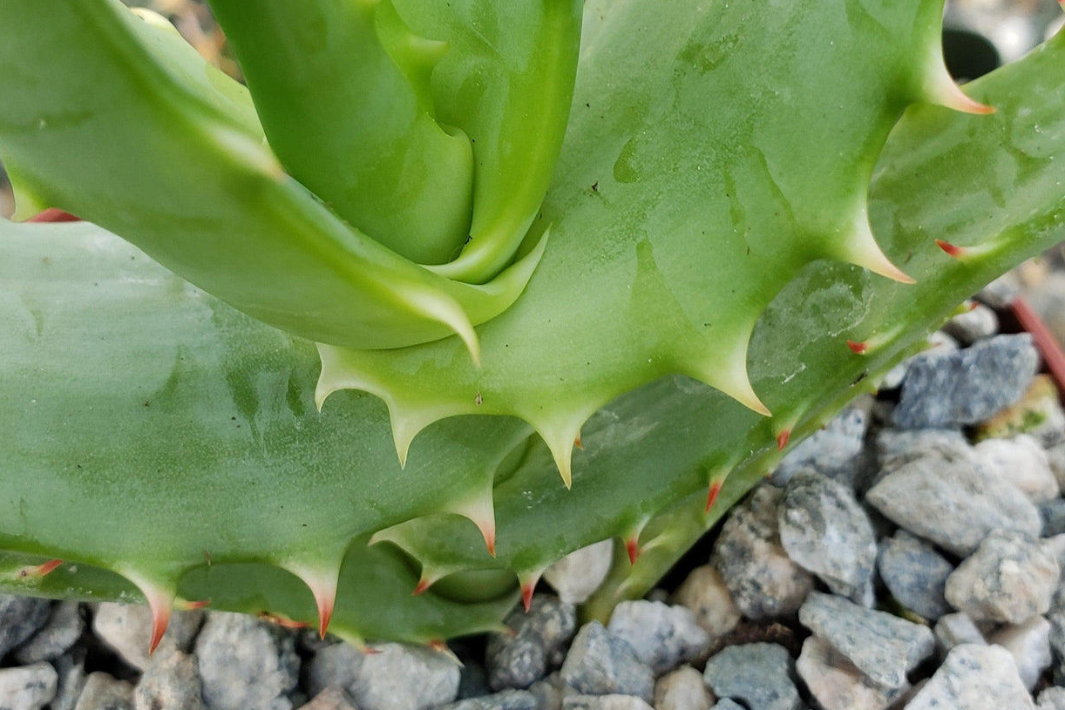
Calculate the distance from the small stone seen at (952, 502) to pixel (75, 178).
Answer: 0.084 metres.
Calculate the distance from pixel (594, 181) to pixel (736, 296).
Answer: 0.012 metres.
What's the camera's distance to the small stone seen at (952, 502)?
Answer: 0.140 metres.
is pixel (75, 178) nearer to camera compared to pixel (71, 384)
Yes or no?
Answer: Yes.
Depth estimate for pixel (736, 296), please.
Answer: 0.106 metres.
i need the depth for pixel (594, 181)
Answer: 0.112 metres.
